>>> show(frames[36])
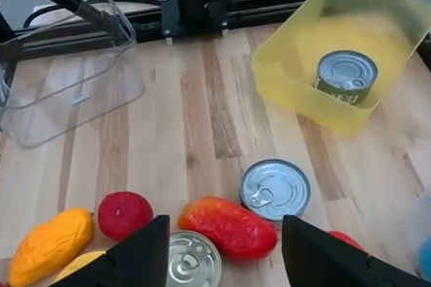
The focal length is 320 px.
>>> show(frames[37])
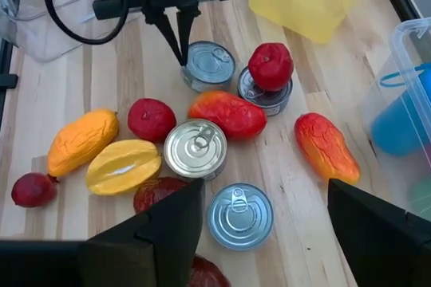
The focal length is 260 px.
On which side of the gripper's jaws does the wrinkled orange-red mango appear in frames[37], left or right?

right

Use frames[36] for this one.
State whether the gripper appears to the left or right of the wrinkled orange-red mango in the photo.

right

